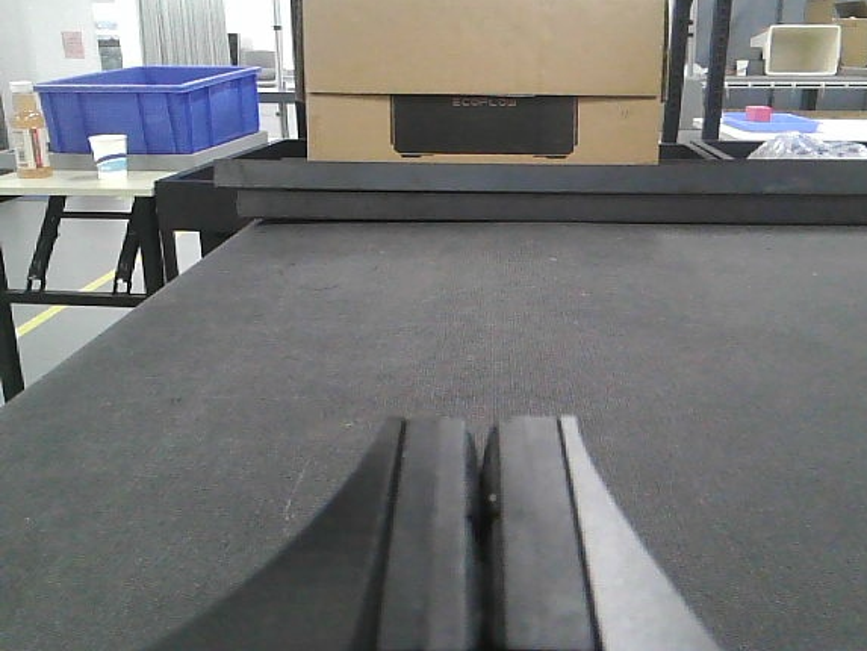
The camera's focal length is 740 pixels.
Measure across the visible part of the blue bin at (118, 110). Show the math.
Real size ≈ 46.7 cm
Edge pixels: (43, 110), (257, 110)
Apparent size = 257 − 43 = 214 px
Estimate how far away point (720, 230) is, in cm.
91.4
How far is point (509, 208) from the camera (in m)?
0.945
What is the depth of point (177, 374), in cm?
54.4
